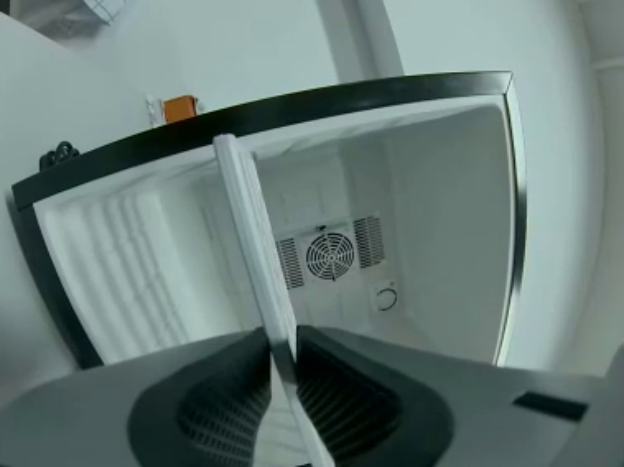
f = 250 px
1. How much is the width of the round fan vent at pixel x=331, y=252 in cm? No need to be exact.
8
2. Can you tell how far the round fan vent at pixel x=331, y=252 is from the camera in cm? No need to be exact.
41
